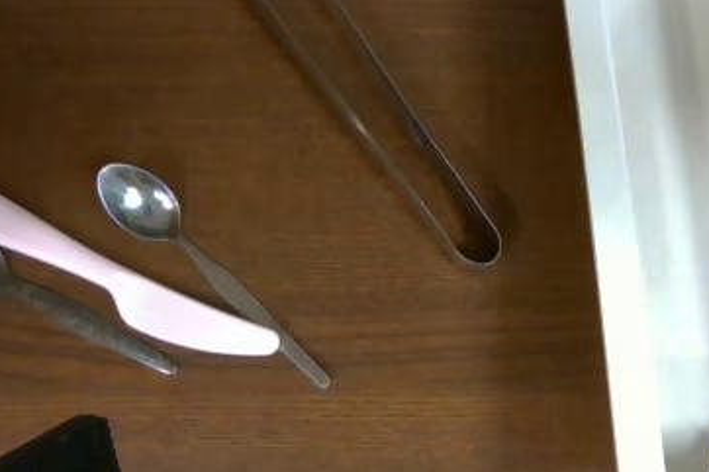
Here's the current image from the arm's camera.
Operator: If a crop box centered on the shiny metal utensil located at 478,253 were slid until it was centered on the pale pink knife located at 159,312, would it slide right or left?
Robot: left
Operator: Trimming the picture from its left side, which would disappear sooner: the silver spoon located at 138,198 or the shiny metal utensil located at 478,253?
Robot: the silver spoon
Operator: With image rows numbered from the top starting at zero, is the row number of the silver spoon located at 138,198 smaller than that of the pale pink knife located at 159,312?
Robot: yes
